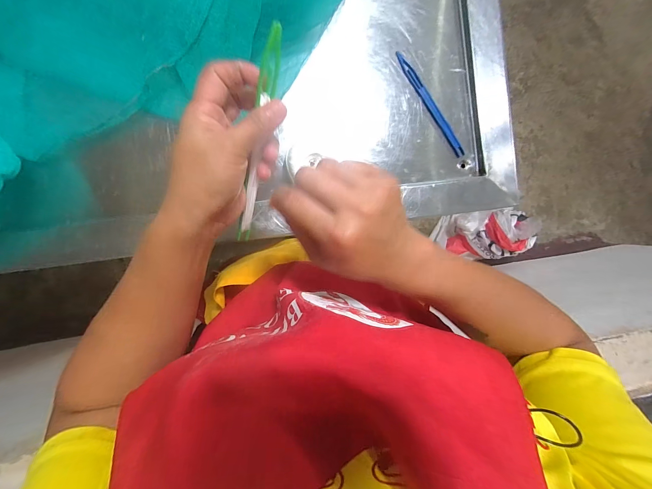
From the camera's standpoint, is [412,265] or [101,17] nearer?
[412,265]

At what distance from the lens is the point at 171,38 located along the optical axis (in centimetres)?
35.8

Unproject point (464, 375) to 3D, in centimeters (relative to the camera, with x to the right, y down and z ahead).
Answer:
(8.6, 8.1, 17.7)

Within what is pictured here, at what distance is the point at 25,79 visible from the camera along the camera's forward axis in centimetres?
37.7

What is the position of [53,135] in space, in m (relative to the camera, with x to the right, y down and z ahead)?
(-0.362, -0.145, 0.381)

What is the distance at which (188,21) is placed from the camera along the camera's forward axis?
359mm

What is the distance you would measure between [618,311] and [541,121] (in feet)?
3.68

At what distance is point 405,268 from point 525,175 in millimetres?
1542

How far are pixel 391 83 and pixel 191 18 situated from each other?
0.927 feet

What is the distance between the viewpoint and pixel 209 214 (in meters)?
0.21

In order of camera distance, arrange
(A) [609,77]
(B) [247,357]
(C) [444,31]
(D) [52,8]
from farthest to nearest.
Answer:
(A) [609,77], (C) [444,31], (D) [52,8], (B) [247,357]

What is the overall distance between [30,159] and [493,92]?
25.90 inches

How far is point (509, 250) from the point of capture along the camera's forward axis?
1040mm

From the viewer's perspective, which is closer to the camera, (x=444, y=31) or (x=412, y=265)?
(x=412, y=265)

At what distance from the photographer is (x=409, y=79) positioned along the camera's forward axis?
43.6 cm

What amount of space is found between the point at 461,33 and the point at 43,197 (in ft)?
2.14

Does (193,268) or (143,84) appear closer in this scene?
(193,268)

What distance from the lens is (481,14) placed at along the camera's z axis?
0.44 m

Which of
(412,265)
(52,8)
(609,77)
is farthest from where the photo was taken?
(609,77)

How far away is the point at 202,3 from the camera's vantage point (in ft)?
1.17

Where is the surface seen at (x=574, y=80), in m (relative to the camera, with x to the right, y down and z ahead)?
(1.136, -0.750, 1.310)

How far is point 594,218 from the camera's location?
54.66 inches

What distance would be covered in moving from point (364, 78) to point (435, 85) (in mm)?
112
